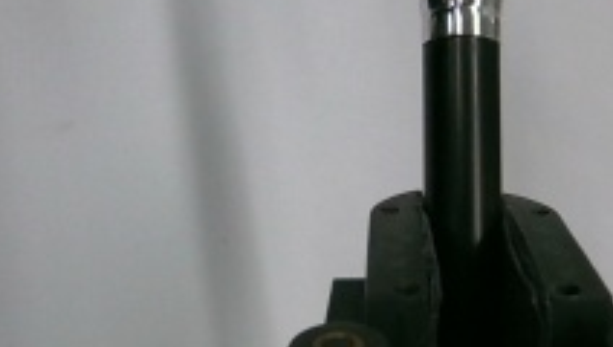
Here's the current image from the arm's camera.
farther from lens, the surface at [328, 264] or the surface at [571, 79]: The surface at [571, 79]
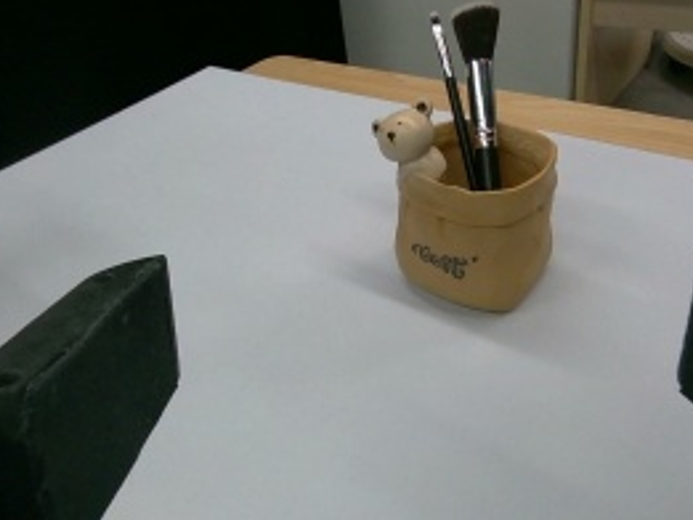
farther from lens, the surface at [582, 229] or the surface at [428, 447]: The surface at [582, 229]
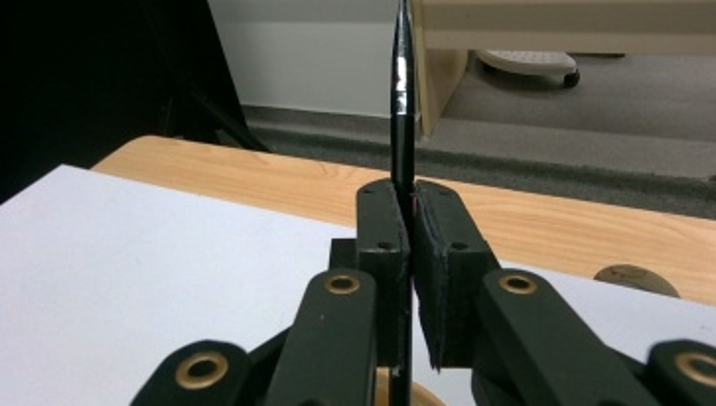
farther from lens, the surface at [507, 40] or the surface at [519, 64]: The surface at [519, 64]
